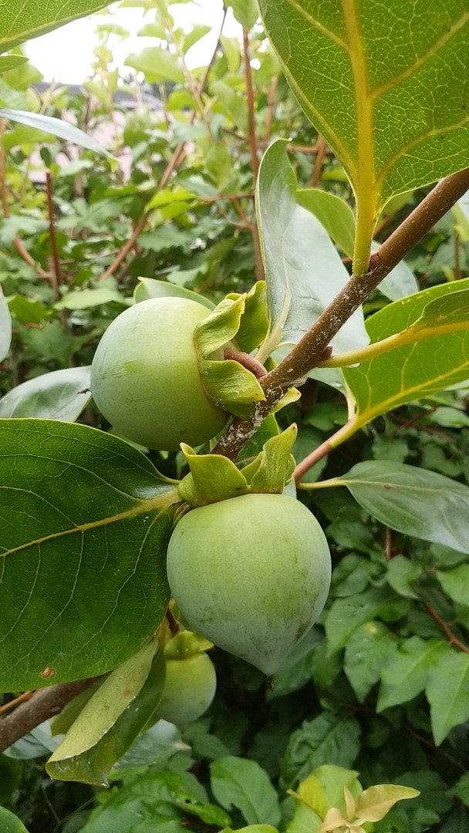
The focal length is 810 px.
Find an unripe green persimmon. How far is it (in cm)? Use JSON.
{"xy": [250, 574], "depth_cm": 25.9}
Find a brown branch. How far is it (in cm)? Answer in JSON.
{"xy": [167, 170], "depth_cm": 66.2}
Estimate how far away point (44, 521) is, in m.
0.279
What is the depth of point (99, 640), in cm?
29.1
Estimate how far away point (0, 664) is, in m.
0.278
